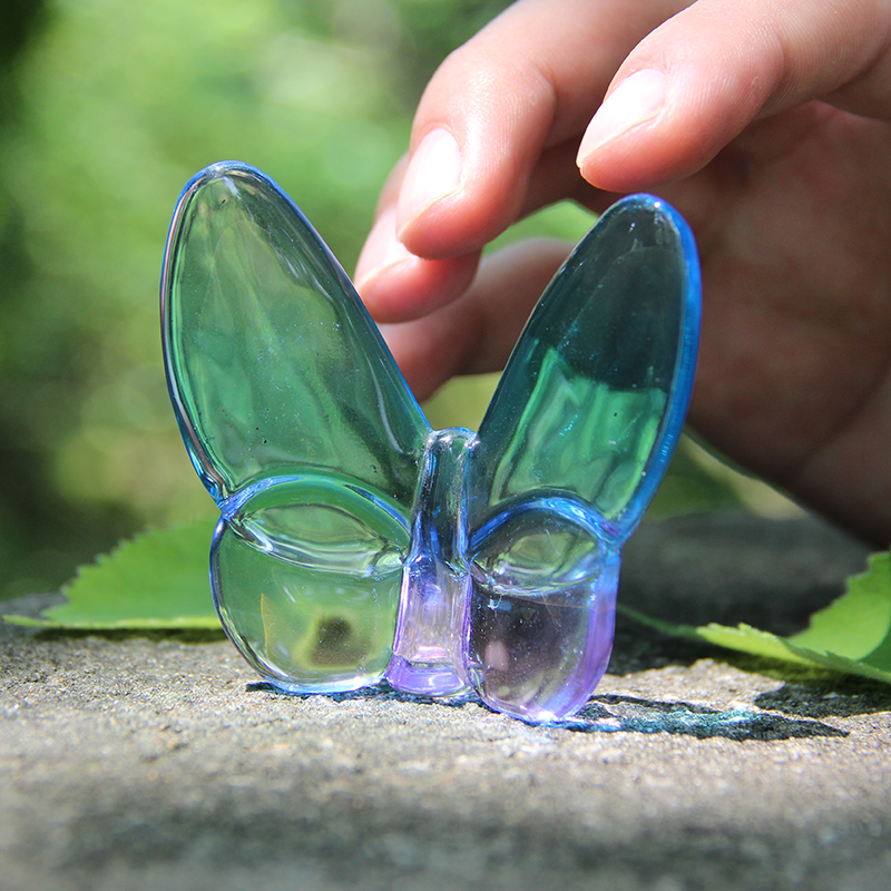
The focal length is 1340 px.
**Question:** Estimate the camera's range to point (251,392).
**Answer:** Around 6.4 inches

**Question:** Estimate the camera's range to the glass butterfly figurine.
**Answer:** Around 6.4 inches

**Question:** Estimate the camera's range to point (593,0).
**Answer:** Around 7.9 inches

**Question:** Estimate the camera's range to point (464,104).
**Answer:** Around 7.3 inches

